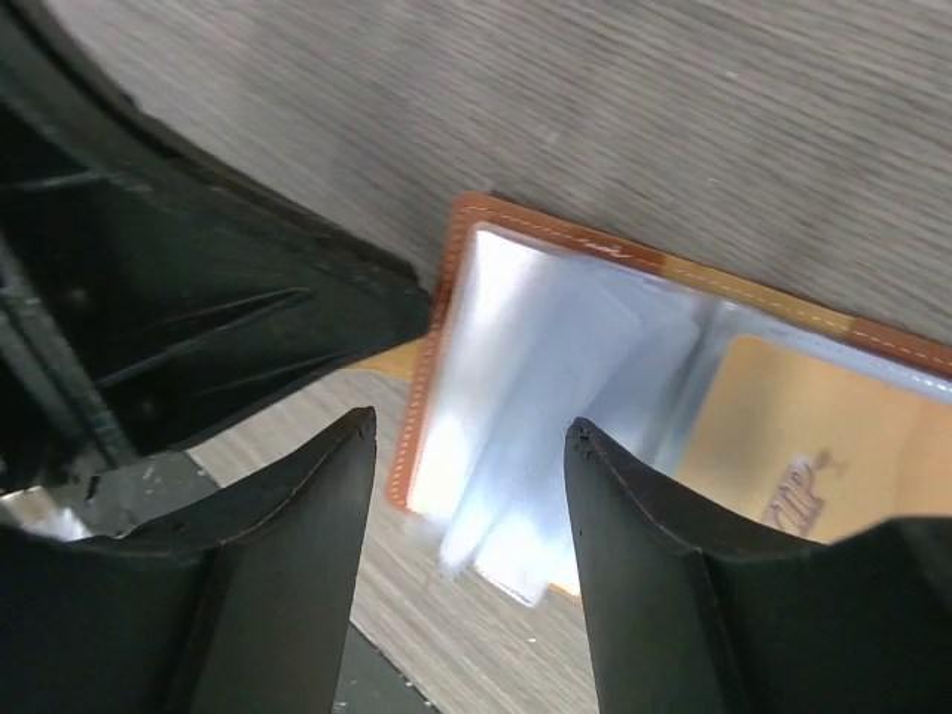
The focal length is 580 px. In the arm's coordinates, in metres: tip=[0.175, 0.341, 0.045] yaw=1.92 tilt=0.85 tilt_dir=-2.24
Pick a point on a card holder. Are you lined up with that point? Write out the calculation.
Card holder: at (563, 320)
Where the gripper would land if lowered straight down: (498, 411)
Error right in the image: about 0.017 m
Error up in the image: about 0.027 m
Image right, in the arm's axes = (cos(yaw), sin(yaw)) = (cos(1.92), sin(1.92)) = (-0.342, 0.940)
Image up, in the arm's axes = (-sin(yaw), cos(yaw)) = (-0.940, -0.342)
Move = error right * image right + error up * image up = 0.017 * (-0.342, 0.940) + 0.027 * (-0.940, -0.342) = (-0.031, 0.007) m
Target = tip + move = (0.175, 0.341) + (-0.031, 0.007) = (0.144, 0.348) m
Length of the move = sqrt((-0.031)^2 + 0.007^2) = 0.032 m
Lined up (within 0.02 m)? 0.032 >= 0.02, so no
